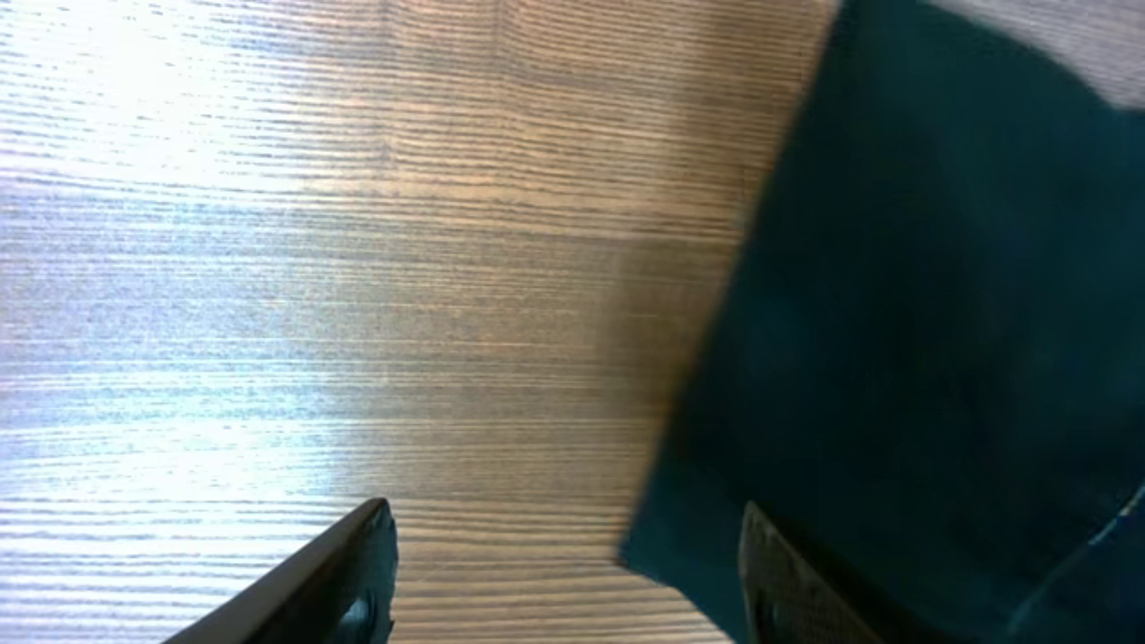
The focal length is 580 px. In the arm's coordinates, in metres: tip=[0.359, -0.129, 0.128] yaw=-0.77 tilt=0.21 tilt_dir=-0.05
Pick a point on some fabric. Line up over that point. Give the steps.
Fabric: pixel (913, 405)
Spot straight below the gripper: (513, 299)
Gap right in the image ≈ 0.182 m
Gap up in the image ≈ -0.056 m
Image right, in the arm's axes = (cos(yaw), sin(yaw)) = (cos(-0.77), sin(-0.77)) = (0.718, -0.696)
Image up, in the arm's axes = (-sin(yaw), cos(yaw)) = (0.696, 0.718)
Move = gap right × image right + gap up × image up = 0.182 × (0.718, -0.696) + (-0.056) × (0.696, 0.718) = (0.092, -0.167) m
Goal = tip + move = (0.359, -0.129) + (0.092, -0.167) = (0.451, -0.296) m
Distance to move = √(0.092² + (-0.167)²) = 0.191 m
Lined up before the move (within 0.02 m)? 0.191 ≥ 0.02, so no
